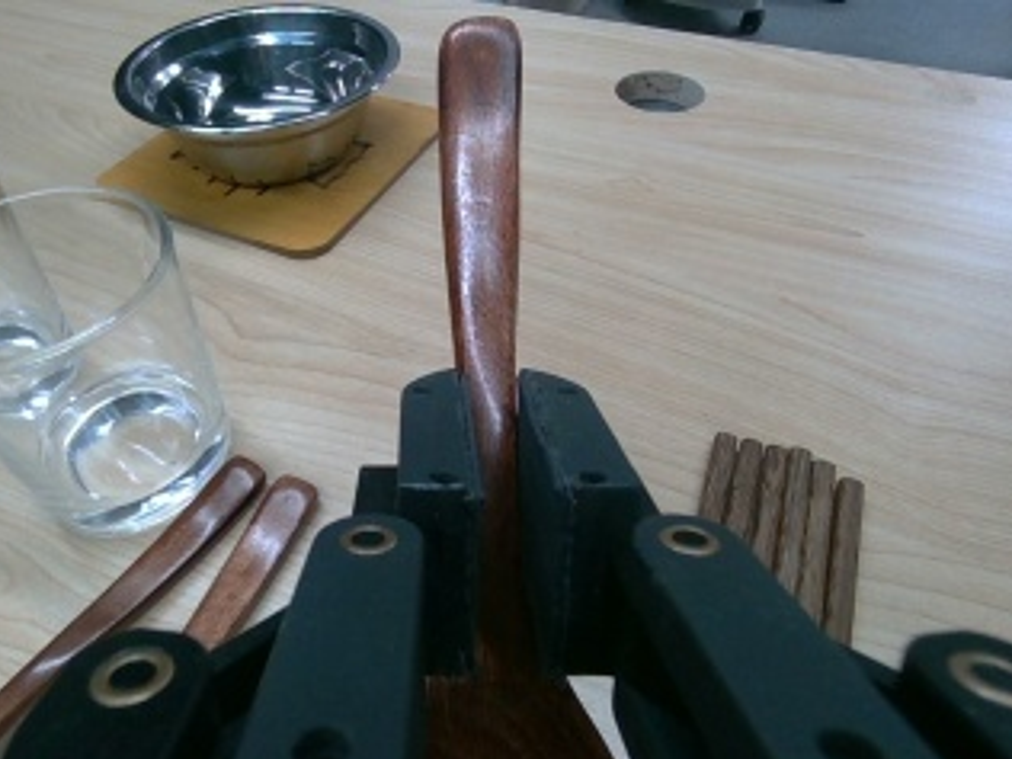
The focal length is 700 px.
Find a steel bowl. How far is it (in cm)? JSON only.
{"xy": [254, 78], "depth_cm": 36.3}
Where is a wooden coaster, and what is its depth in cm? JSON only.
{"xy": [773, 494], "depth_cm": 21.2}
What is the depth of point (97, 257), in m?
0.214
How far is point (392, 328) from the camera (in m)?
0.277
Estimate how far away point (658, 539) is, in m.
0.070
